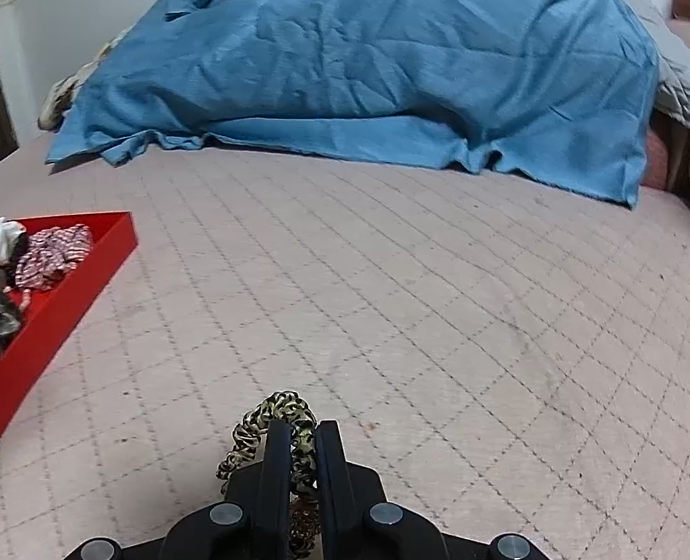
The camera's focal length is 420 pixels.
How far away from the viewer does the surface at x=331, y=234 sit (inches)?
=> 14.5 inches
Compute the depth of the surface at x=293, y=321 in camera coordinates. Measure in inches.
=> 10.8 inches
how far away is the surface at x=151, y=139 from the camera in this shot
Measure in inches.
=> 23.7 inches
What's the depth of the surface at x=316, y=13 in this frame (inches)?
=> 20.0 inches
